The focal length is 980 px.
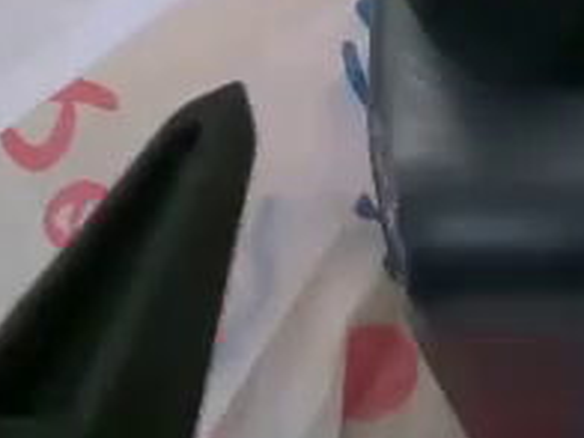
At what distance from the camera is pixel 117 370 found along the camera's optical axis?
0.088 m

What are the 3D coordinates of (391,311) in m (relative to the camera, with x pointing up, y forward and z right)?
(-0.016, 0.169, 0.017)

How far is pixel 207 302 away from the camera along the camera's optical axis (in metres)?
0.109

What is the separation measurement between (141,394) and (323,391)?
0.078 meters

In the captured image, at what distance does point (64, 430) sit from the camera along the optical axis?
0.269ft

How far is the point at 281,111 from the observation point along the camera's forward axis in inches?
6.12

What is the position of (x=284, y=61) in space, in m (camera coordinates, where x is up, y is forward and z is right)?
(0.024, 0.153, -0.001)

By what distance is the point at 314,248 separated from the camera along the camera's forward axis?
16.4 centimetres

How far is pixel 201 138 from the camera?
0.114 m

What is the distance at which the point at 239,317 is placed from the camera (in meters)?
0.161

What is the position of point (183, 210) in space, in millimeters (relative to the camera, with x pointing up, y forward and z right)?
(1, 105, -11)

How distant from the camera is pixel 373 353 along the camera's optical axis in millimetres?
168

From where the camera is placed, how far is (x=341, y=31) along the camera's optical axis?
153 millimetres
